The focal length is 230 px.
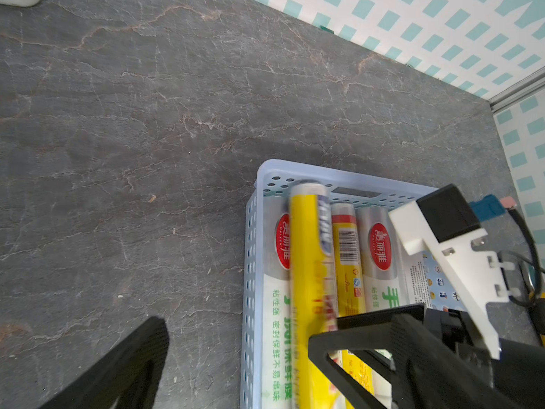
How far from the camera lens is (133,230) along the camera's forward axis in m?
0.235

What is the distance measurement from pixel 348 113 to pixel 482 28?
0.347 m

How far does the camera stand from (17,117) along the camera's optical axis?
0.740 ft

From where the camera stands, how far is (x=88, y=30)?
10.66 inches

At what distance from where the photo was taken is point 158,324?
93mm

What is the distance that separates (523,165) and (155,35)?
825 millimetres

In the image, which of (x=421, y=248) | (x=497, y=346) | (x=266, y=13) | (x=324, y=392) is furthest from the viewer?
(x=266, y=13)

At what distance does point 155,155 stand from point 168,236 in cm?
8.7

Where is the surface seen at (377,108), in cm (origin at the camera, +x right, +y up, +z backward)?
(19.1, 16.3, -41.9)

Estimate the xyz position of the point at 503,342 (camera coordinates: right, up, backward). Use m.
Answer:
(0.129, -0.072, -0.130)

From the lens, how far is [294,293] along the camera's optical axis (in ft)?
0.669

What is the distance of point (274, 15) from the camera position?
0.387 m

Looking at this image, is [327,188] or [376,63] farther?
[376,63]

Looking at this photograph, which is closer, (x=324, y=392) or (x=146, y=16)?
(x=324, y=392)

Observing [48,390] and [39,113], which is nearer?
[48,390]

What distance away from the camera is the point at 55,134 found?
0.764ft

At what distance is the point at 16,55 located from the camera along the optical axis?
0.239 metres

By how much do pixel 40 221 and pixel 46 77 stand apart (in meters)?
0.145

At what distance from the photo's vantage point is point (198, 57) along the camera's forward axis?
12.35 inches

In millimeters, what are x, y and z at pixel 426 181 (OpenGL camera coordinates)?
(274, 39, -412)

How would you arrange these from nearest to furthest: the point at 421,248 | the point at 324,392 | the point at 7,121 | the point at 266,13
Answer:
1. the point at 421,248
2. the point at 324,392
3. the point at 7,121
4. the point at 266,13

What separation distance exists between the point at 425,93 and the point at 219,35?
428 mm

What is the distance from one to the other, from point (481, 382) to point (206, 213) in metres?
0.242
